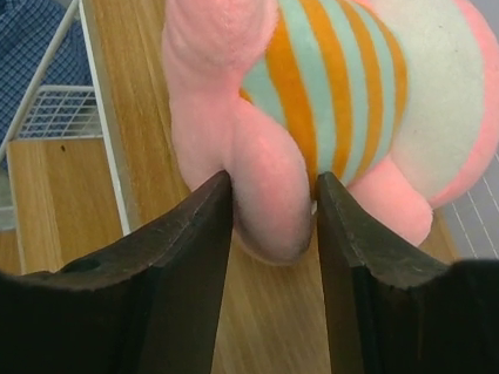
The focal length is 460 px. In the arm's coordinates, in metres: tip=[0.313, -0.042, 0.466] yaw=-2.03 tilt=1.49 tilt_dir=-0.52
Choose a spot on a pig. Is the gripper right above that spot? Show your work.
Pig: at (339, 67)
Going straight down, the gripper lands at: (272, 180)
Offset right in the image ≈ 0.004 m
Offset up in the image ≈ 0.026 m
Image right, in the arm's axes = (cos(yaw), sin(yaw)) = (cos(-2.03), sin(-2.03)) = (-0.443, -0.896)
Image up, in the arm's axes = (-sin(yaw), cos(yaw)) = (0.896, -0.443)
Move = offset right × image right + offset up × image up = 0.004 × (-0.443, -0.896) + 0.026 × (0.896, -0.443) = (0.022, -0.015) m
New position = tip + move = (0.313, -0.042) + (0.022, -0.015) = (0.335, -0.057) m
Distance to move = √(0.022² + (-0.015)²) = 0.027 m
Lined up (within 0.02 m)? 0.027 ≥ 0.02, so no
